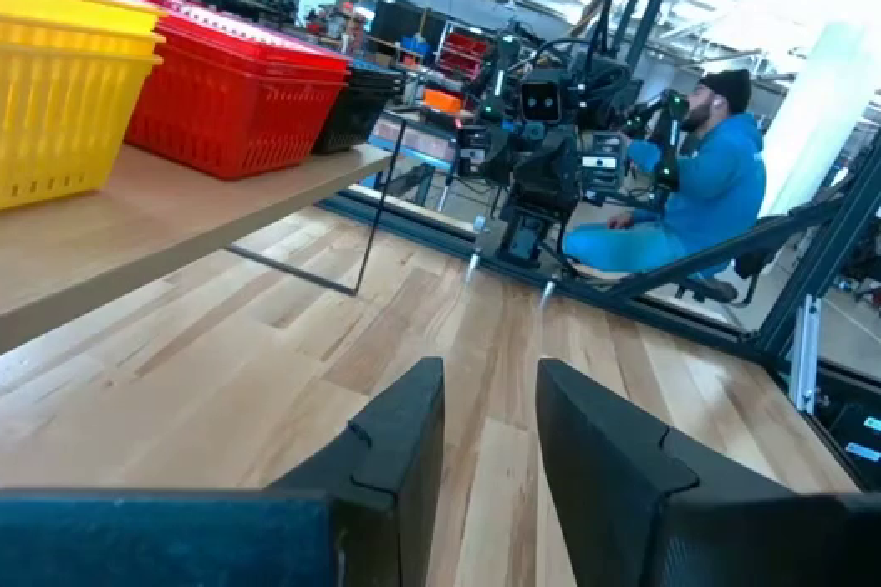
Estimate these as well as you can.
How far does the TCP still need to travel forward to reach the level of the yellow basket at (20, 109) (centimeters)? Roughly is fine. I'd say 8 cm.
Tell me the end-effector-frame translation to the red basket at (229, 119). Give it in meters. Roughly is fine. In the gripper frame, the offset from the fingertips to the red basket at (229, 119) is 0.12 m to the left, 0.04 m up and 0.17 m forward.
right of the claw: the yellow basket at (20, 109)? No.
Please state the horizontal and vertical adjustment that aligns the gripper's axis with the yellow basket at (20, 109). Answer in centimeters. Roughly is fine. Move 15 cm to the left and 5 cm up.
